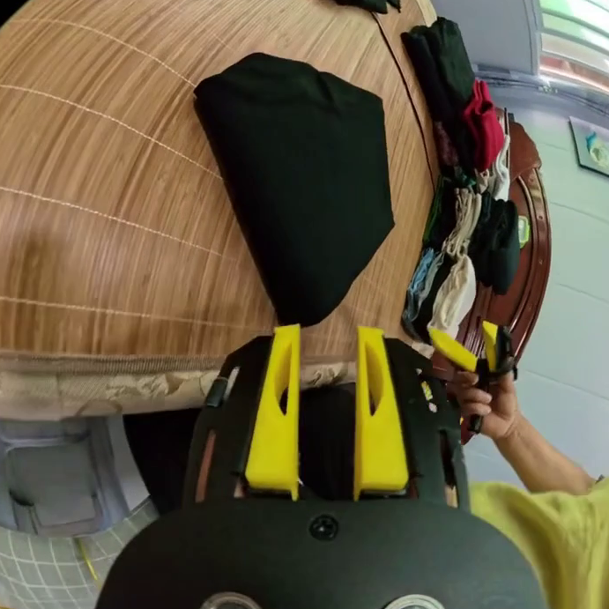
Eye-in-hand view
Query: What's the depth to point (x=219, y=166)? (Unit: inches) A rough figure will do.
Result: Looks like 7 inches.
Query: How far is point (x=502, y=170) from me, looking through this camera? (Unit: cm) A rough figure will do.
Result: It's about 74 centimeters away.
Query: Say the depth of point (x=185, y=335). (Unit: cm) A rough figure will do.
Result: Point (x=185, y=335) sits about 19 centimeters away.
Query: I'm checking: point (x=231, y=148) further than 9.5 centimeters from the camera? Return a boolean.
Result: True
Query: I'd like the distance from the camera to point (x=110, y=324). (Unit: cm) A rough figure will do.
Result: Looks like 14 centimeters.
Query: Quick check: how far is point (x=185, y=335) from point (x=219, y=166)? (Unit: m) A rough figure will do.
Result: Looks like 0.14 meters.
